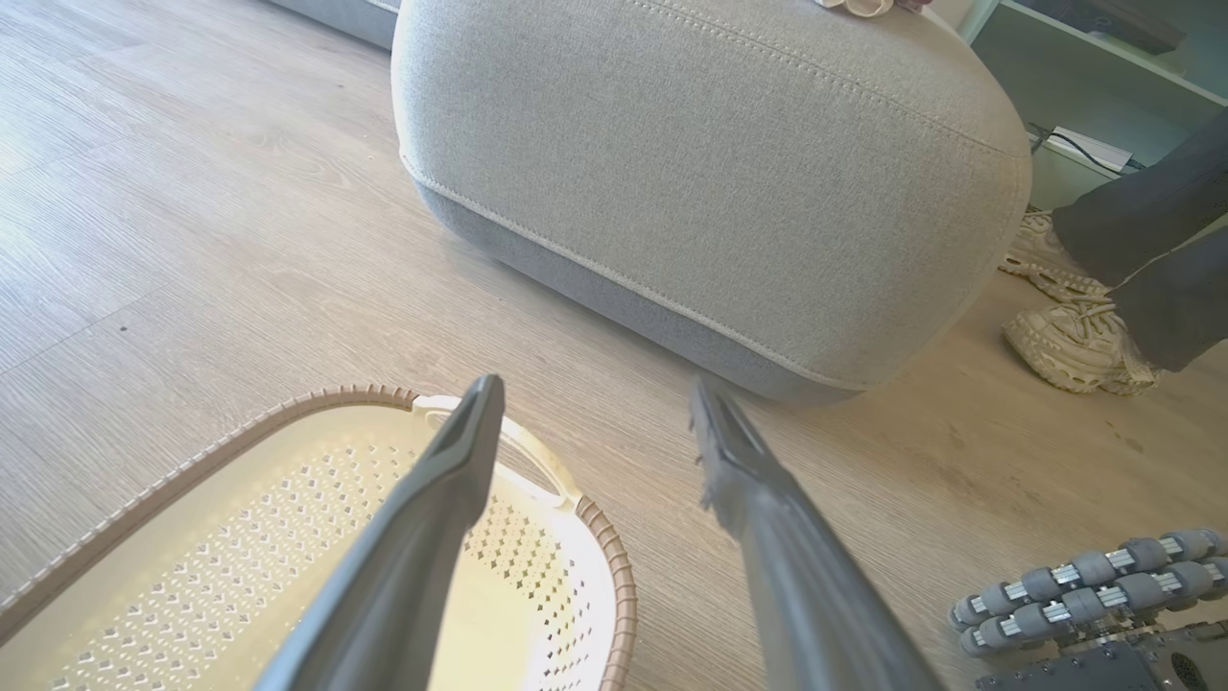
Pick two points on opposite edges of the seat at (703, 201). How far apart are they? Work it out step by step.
True size ≈ 55.0 cm
Endpoints: (425, 201), (1027, 201)
Apparent size = 1027 − 425 = 602 px
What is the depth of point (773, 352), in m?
0.439
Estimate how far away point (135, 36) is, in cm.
81.1
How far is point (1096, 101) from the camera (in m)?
1.227
